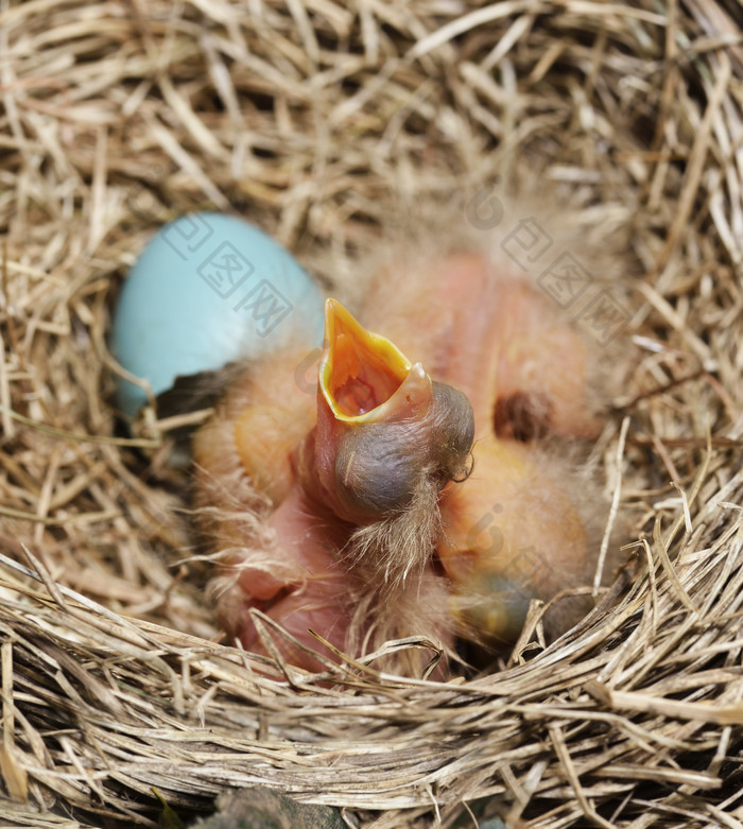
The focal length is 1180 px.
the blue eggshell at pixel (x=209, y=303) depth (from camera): 4.7 in
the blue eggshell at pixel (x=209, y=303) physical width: 0.8 in
